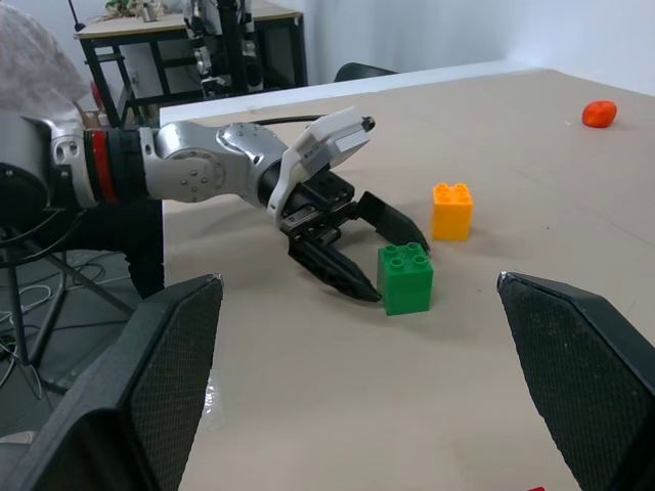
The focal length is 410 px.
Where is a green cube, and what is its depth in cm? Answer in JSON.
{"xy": [405, 273], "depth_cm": 25.8}
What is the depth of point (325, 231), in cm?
32.3
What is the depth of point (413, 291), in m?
0.268
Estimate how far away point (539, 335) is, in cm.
8.4
